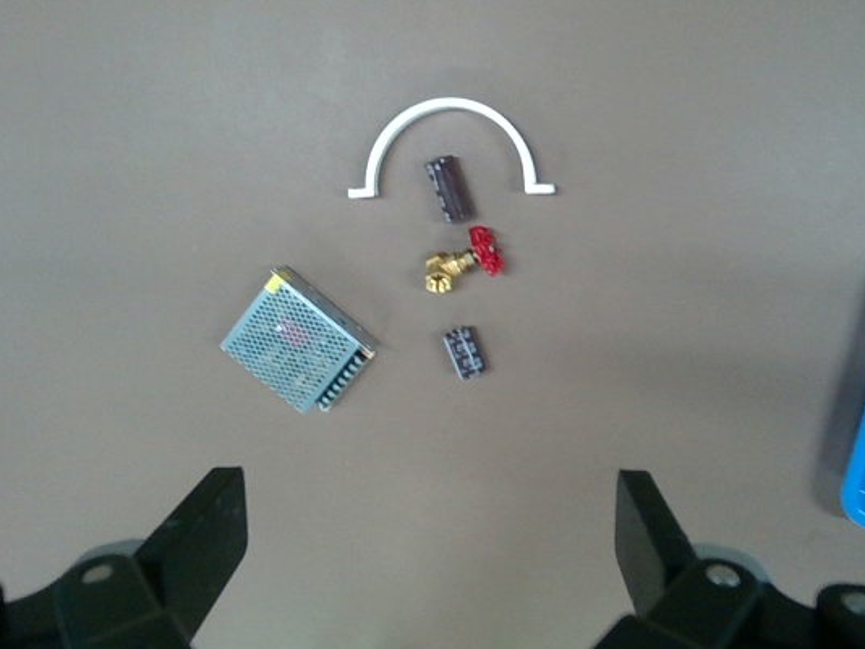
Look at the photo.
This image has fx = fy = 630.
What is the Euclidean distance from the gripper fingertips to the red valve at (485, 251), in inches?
17.0 inches
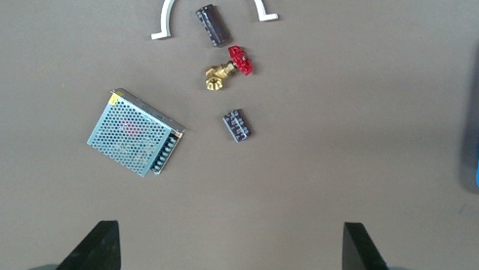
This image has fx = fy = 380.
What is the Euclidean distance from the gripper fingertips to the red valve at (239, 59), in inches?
16.8 inches
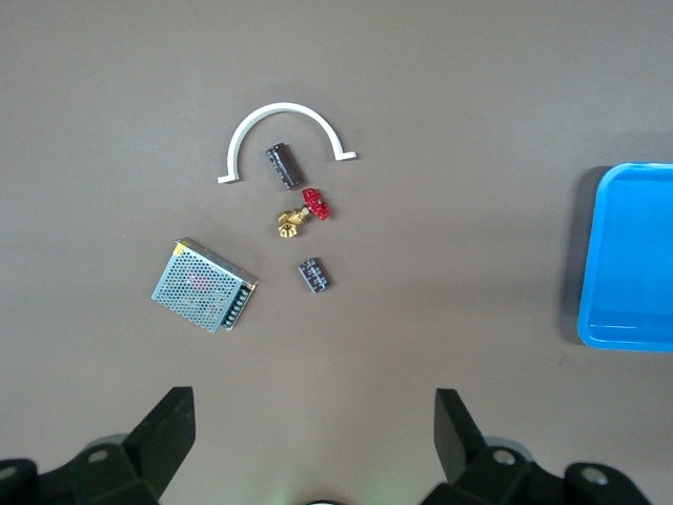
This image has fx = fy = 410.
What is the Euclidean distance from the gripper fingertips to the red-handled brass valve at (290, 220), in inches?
17.1 inches
